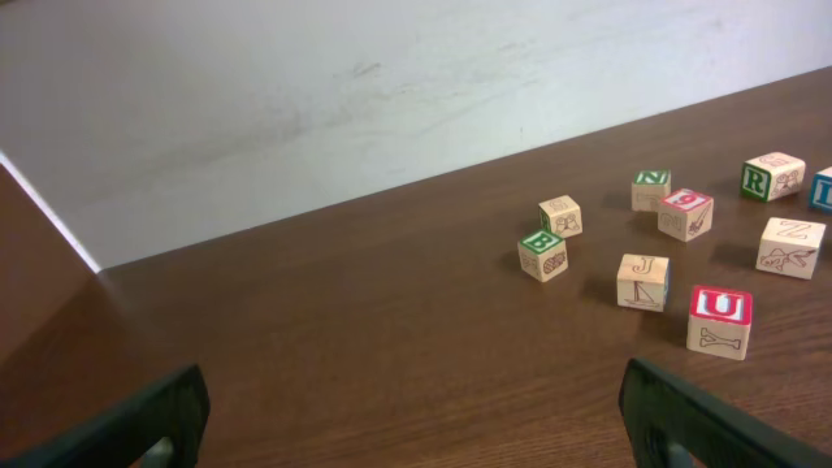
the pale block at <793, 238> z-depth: 28.8 centimeters
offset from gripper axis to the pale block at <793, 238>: right by 26.1 centimeters, down by 5.7 centimeters
